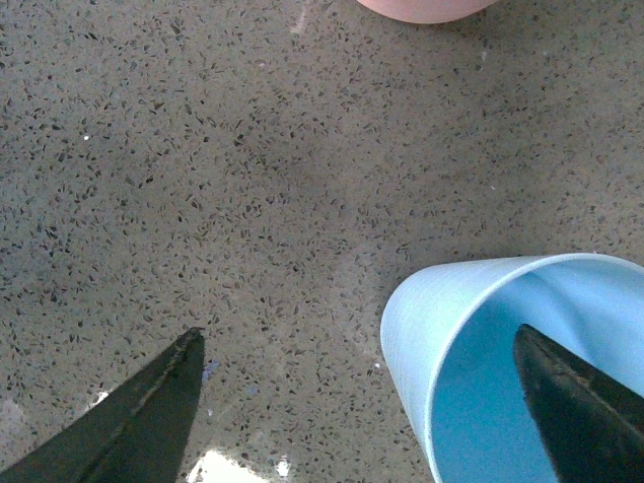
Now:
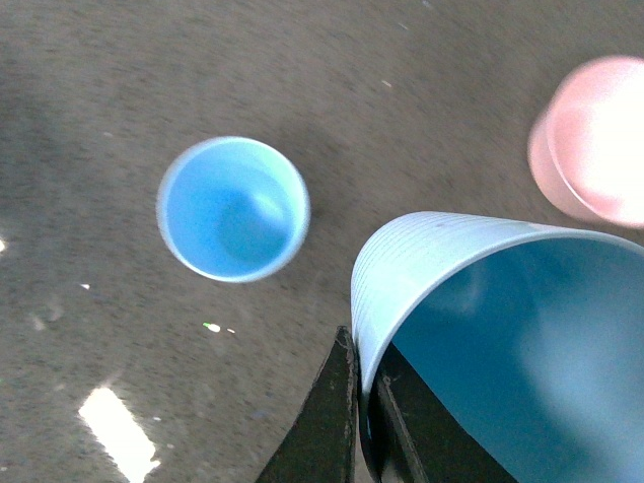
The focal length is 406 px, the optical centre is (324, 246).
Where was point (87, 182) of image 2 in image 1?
out of view
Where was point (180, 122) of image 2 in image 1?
out of view
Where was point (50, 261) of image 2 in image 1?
out of view
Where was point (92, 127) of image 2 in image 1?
out of view
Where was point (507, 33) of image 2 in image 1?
out of view
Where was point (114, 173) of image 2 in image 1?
out of view
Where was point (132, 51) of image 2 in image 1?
out of view
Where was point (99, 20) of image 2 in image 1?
out of view
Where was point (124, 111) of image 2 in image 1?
out of view
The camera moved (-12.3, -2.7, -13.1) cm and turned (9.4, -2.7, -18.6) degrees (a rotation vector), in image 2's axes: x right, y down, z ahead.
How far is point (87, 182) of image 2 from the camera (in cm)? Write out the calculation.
In image 1: out of view, so can't triangulate
Depth ≈ 28.1 cm
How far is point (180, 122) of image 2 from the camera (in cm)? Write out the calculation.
In image 1: out of view, so can't triangulate
Depth ≈ 29.1 cm
